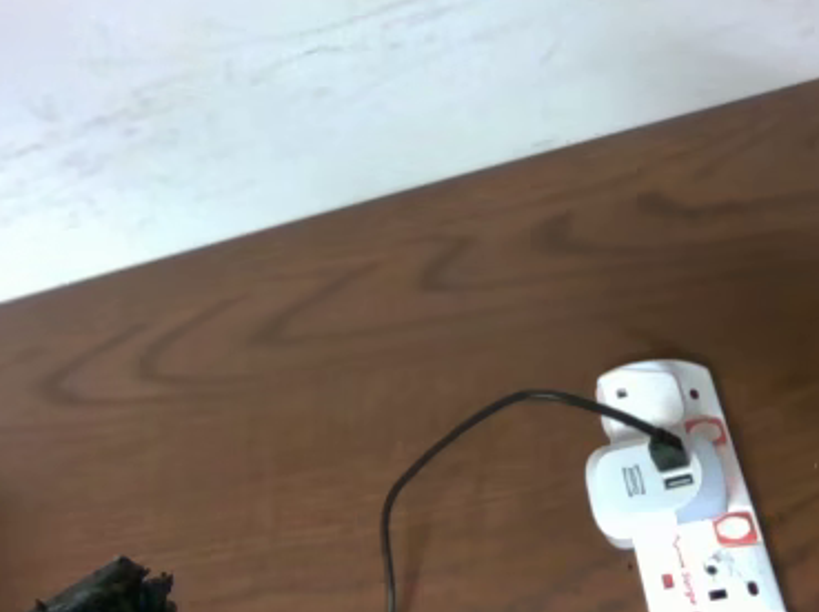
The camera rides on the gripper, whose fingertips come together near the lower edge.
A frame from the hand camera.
Quick one: fingertip distance to the white adapter near (675,513) (inches)? Digits only.
10.8
